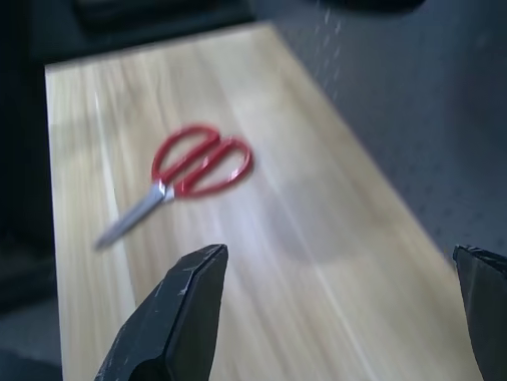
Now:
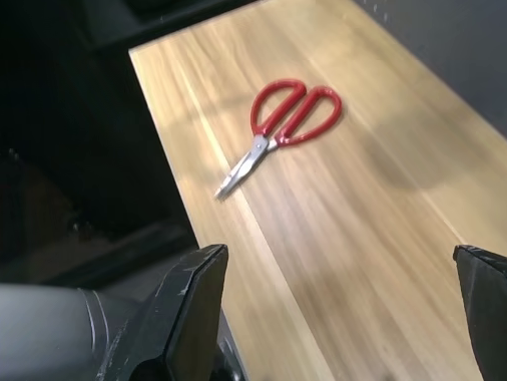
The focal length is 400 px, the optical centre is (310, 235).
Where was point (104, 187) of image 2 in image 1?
[32, 203]
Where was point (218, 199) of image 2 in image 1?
[96, 250]
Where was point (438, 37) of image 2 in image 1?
[356, 103]
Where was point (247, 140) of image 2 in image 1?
[145, 188]
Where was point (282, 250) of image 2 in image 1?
hidden
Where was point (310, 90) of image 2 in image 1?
[223, 139]
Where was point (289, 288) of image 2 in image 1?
hidden
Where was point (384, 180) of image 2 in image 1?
[278, 248]
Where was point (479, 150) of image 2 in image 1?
[383, 226]
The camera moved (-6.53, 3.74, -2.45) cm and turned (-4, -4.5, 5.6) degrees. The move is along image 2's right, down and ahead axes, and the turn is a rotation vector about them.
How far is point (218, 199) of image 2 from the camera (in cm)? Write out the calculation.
In image 1: (96, 250)
Lens distortion: small
Corrected for the turn = (96, 250) rotated by (4, 4.5, -5.6) degrees = (136, 241)
Shift in x = 136 - 218 = -82 px
Pixels from centre = 136 - 310 = -174 px
Depth = (focal length × move right - pixels from centre × move ahead) / shift = (400 × (-6.53) - (-174) × (-2.45)) / (-82) = (-2612 - 426.3) / (-82) = -3038.3 / (-82) = 37.1 cm
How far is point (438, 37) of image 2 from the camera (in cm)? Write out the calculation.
In image 1: (356, 103)
Lens distortion: small
Corrected for the turn = (356, 103) rotated by (4, 4.5, -5.6) degrees = (375, 64)
Shift in x = 375 - 438 = -63 px
Pixels from centre = 375 - 310 = 65 px
Depth = (focal length × move right - pixels from centre × move ahead) / shift = (400 × (-6.53) - 65 × (-2.45)) / (-63) = (-2612 - (-159.25)) / (-63) = -2452.75 / (-63) = 38.9 cm
